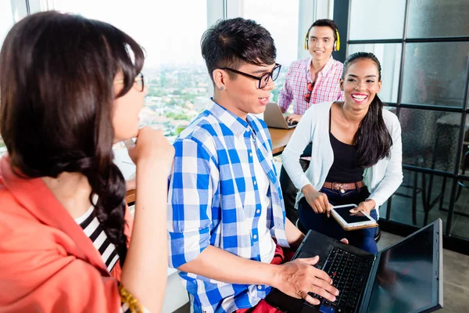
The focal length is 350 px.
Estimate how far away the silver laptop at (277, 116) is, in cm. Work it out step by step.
Opposite edges: (268, 102), (292, 128)
Actual size ~ 24.7 cm
Size in pixels = sqrt((292 - 268)**2 + (128 - 102)**2) = 35 px
Depth = focal length * actual size / size in pixels = 350 * 24.7 / 35 = 247.0 cm
